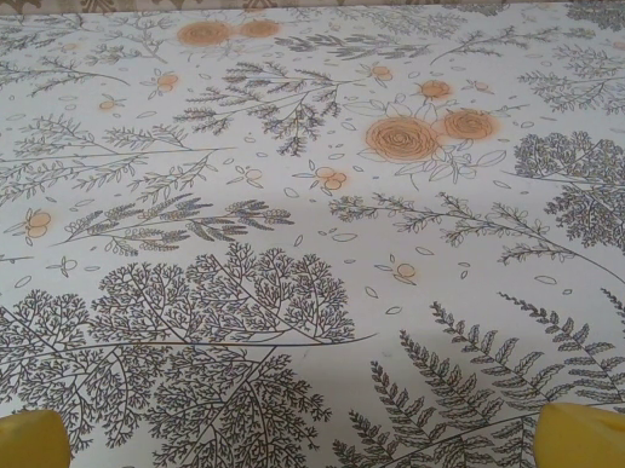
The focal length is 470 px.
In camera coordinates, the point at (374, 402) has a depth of 16.6 cm.
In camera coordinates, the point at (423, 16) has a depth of 36.9 cm.
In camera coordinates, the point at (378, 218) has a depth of 22.7 cm.
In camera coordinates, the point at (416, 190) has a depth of 24.0 cm.
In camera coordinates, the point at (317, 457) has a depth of 15.4 cm.
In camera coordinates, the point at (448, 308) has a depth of 19.3 cm.
